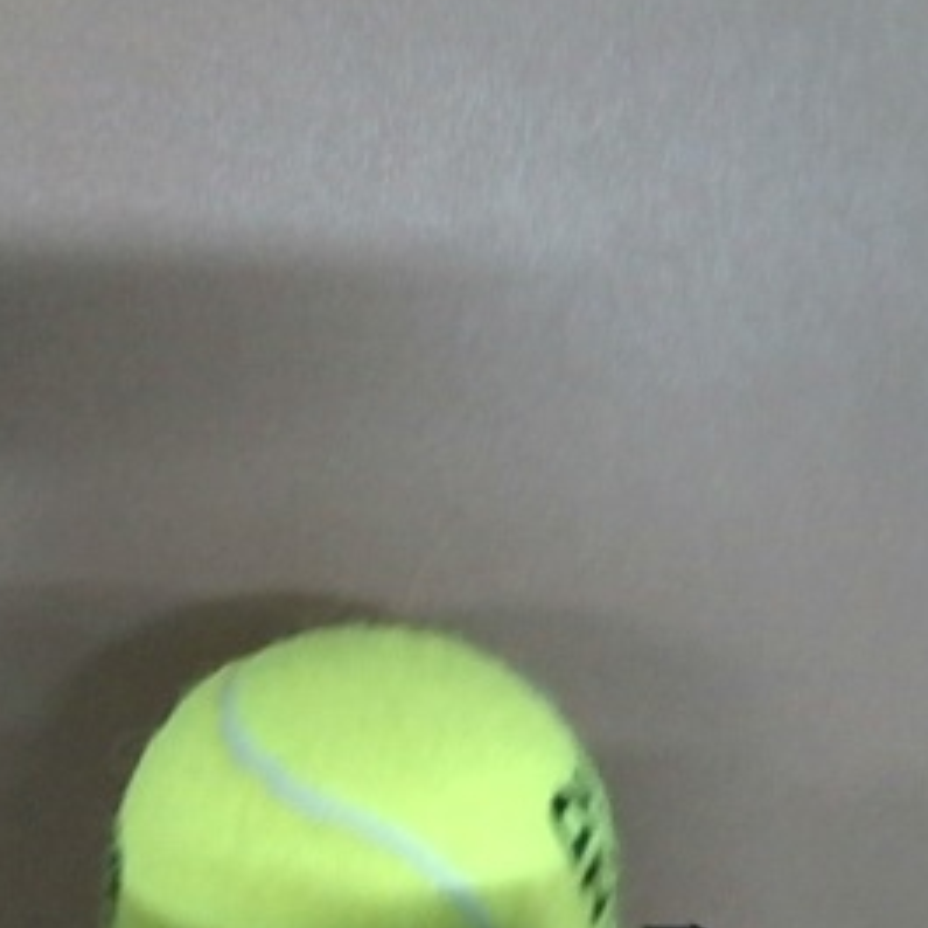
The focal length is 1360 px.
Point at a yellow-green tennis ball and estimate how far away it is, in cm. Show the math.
Location: (365, 845)
Opposite edges: (110, 903), (614, 903)
Apparent size = 614 − 110 = 504 px
Actual size ≈ 6.1 cm
Depth = focal length × actual size ÷ apparent size = 1360 × 6.1 ÷ 504 = 16.5 cm
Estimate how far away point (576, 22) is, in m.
0.19
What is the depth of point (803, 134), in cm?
19.7
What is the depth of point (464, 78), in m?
0.20
